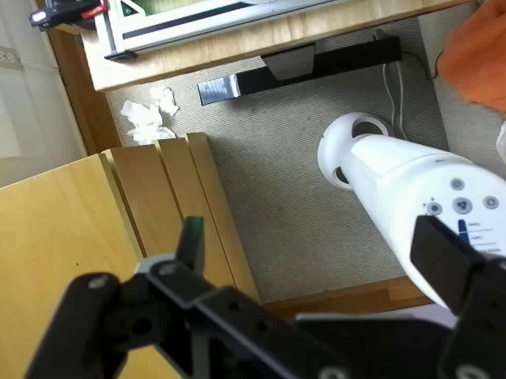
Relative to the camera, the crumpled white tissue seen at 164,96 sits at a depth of 137.0cm.
